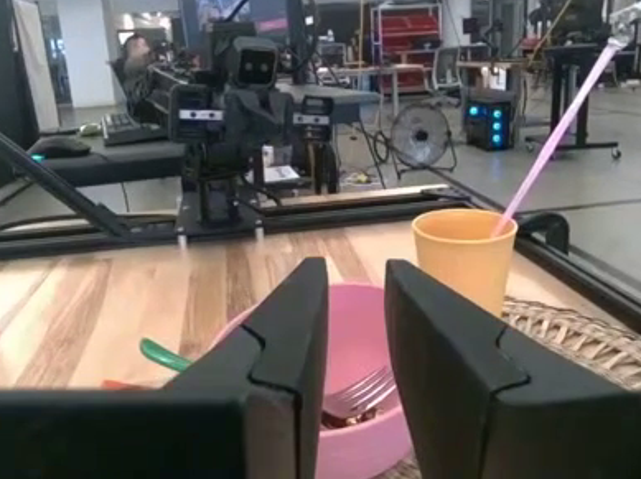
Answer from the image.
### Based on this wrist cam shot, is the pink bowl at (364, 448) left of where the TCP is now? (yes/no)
No.

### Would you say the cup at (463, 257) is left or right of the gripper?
Right.

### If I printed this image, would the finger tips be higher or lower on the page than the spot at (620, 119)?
Lower.

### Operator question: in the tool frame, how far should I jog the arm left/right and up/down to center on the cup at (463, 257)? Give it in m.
0.105 m right; 0.131 m down.

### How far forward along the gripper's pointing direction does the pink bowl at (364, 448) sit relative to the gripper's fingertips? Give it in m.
0.121 m.

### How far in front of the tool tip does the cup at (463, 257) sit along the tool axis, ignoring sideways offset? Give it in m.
0.258 m.

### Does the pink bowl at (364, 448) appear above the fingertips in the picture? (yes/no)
No.

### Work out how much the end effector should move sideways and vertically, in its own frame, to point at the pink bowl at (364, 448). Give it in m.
0.020 m right; 0.172 m down.

